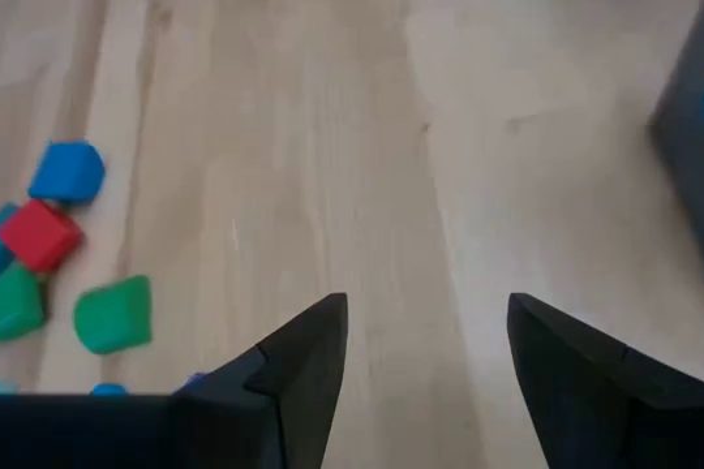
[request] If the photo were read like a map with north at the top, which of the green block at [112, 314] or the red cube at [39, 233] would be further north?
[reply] The red cube.
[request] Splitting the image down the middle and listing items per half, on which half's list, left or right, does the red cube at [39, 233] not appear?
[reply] Right.
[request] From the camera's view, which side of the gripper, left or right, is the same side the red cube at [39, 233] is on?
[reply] Left.
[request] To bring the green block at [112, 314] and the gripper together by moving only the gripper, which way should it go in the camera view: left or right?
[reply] Left.
